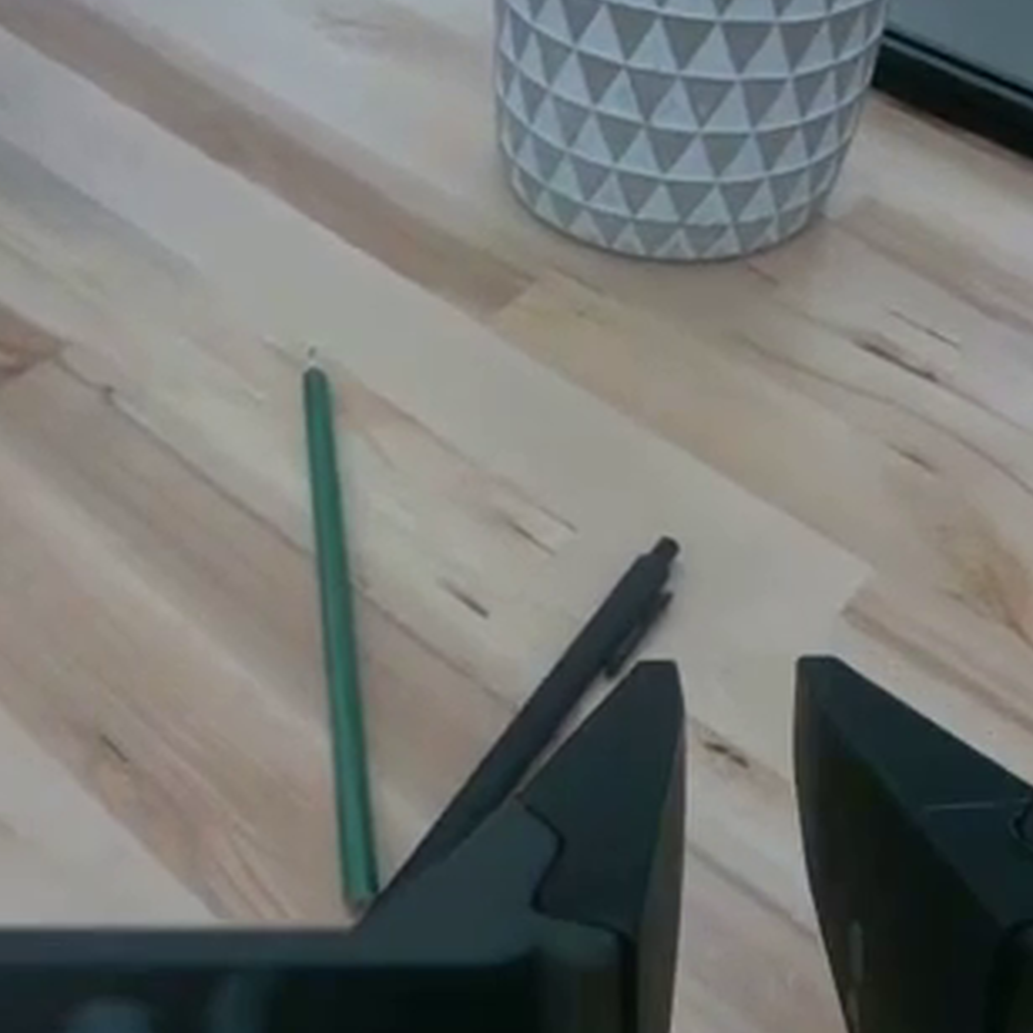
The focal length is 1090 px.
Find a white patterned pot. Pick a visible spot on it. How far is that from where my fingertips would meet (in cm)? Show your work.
Where the fingertips would meet: pixel (740, 690), depth ≈ 10.9 cm
White patterned pot: pixel (685, 5), depth ≈ 31.0 cm
Ahead = object depth - fingertip depth = 31.0 - 10.9 = 20.1 cm
Right of the fingertips ≈ 0.4 cm
Down from the fingertips ≈ -16.1 cm
Straight-line distance = √(ahead² + right² + down²) = √(20.1² + 0.4² + (-16.1)²) = 25.8 cm
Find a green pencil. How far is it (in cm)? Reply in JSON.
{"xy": [337, 602], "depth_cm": 28.1}
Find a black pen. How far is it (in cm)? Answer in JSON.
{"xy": [635, 605], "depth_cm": 28.2}
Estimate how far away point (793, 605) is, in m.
0.296
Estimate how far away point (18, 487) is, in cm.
29.9
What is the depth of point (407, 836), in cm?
24.6
